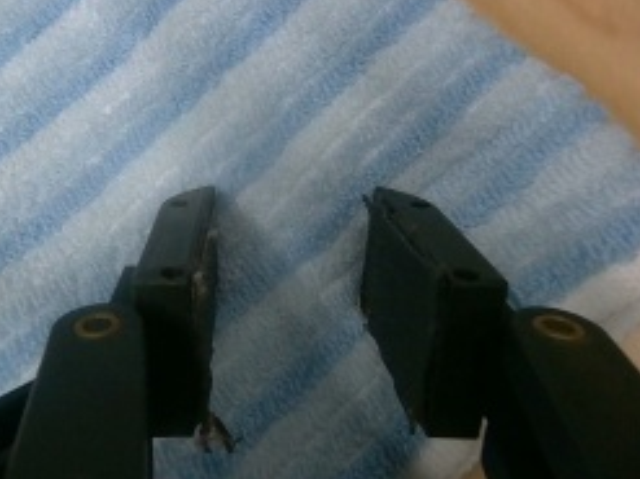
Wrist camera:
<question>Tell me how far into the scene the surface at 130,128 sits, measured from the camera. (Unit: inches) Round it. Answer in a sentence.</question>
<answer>Relative to the camera, the surface at 130,128 sits at a depth of 5 in.</answer>
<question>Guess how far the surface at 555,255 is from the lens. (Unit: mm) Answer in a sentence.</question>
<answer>The estimated depth of the surface at 555,255 from the camera is 123 mm.</answer>
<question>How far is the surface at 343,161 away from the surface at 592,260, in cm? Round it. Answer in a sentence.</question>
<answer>A straight line from the surface at 343,161 to the surface at 592,260 would be 5 cm long.</answer>
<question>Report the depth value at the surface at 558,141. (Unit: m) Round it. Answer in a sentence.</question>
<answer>The camera is separated from the surface at 558,141 by 0.13 m.</answer>
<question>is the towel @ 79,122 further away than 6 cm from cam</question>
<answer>yes</answer>
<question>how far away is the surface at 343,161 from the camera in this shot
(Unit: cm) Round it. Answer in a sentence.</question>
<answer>The depth of the surface at 343,161 is 12 cm.</answer>
